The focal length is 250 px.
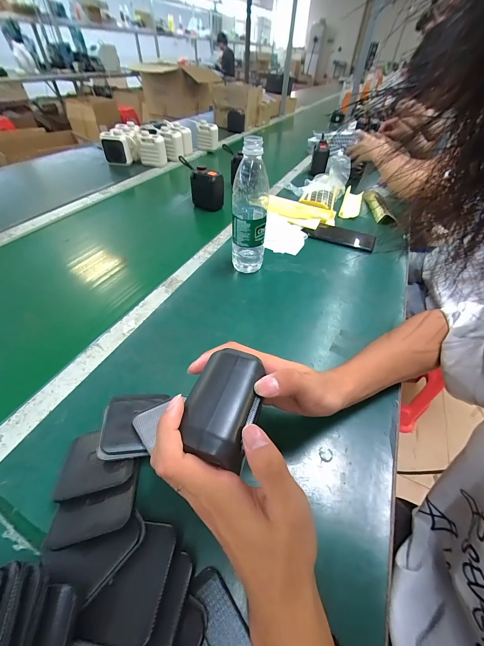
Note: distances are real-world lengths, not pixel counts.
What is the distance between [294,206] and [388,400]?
0.54 metres

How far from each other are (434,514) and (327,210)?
65.8cm

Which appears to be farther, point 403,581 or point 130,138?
point 130,138

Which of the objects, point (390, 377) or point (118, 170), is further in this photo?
point (118, 170)

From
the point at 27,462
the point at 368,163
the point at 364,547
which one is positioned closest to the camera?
the point at 364,547

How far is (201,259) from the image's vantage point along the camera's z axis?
55.3cm

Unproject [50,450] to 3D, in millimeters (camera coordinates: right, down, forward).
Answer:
(-219, 145, 289)

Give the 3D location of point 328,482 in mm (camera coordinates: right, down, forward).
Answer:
(95, 175, 277)

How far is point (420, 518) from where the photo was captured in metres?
0.35

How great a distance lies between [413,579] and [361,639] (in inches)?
7.07

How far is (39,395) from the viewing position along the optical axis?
33.0 centimetres

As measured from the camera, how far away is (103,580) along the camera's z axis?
203mm

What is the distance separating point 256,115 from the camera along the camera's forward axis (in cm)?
137.6

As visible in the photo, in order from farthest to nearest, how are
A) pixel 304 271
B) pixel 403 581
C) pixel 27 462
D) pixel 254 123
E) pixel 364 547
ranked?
pixel 254 123 → pixel 304 271 → pixel 403 581 → pixel 27 462 → pixel 364 547

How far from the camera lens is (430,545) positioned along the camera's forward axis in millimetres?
335

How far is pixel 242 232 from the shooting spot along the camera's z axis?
45.5 cm

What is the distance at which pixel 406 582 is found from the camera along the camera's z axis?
12.42 inches

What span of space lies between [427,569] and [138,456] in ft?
1.27

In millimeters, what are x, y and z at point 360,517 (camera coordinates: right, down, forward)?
(119, 196, 256)

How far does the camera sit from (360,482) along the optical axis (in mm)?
274

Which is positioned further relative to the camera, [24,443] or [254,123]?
[254,123]

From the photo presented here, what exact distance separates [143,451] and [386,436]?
285 mm

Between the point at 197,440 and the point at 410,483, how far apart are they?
1.10 meters
